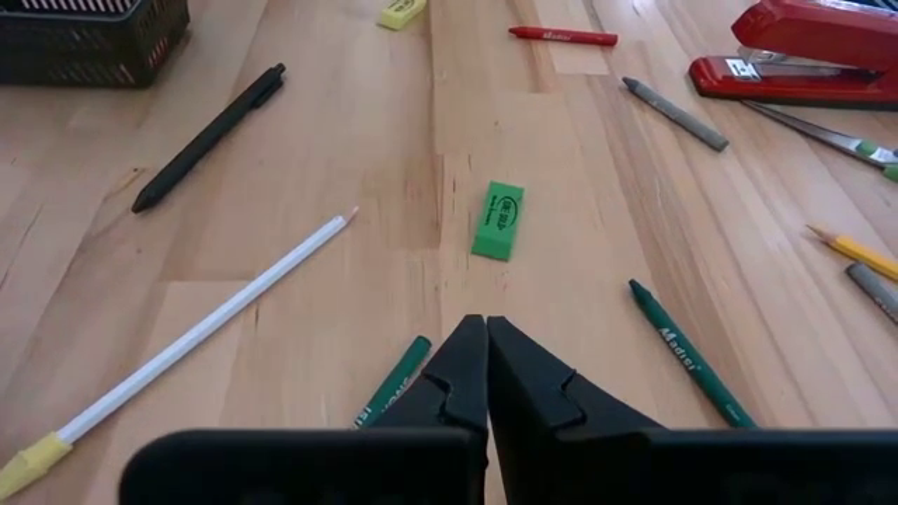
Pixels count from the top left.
Keeping the black pen at 254,97 visible while masking the grey pen at 706,133, from which side of the image should a card slide in: left or right? Right
If a printer prints this photo starting from its bottom edge, which of the black pen at 254,97 or the green pen at 724,401 gets printed first? The green pen
If you rotated the image a full 360 degrees, which side of the green eraser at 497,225 would the grey pen at 706,133 be on, left or right? Right
From the camera's view, a person staring at the green pen at 724,401 hears 'look at the green eraser'. Which way do they turn, left or right? Left
